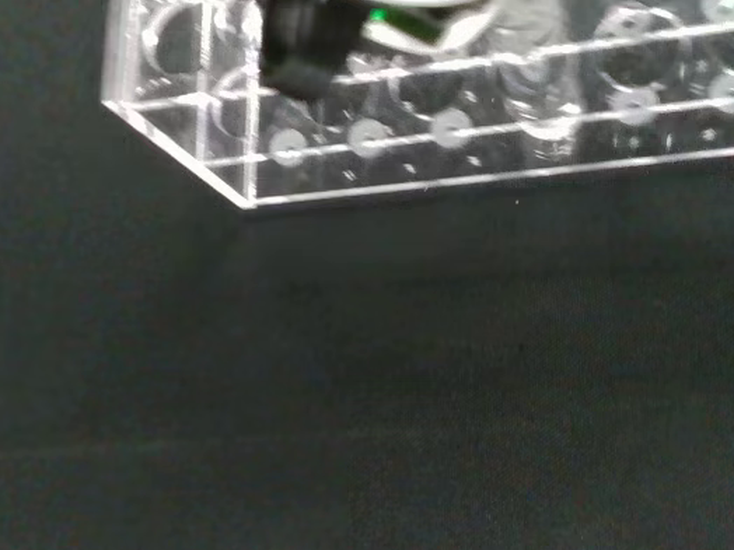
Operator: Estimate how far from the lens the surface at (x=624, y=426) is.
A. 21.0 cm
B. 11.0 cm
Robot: A
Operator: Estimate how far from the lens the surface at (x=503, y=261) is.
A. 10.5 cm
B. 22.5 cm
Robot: B
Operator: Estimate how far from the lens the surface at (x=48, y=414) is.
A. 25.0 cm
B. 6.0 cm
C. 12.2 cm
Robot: A
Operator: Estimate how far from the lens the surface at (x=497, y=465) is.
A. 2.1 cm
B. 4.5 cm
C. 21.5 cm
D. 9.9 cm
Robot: C
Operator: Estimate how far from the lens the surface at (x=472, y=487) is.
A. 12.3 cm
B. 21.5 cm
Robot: B
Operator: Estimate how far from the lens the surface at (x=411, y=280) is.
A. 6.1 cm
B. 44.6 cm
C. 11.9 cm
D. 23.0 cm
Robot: D
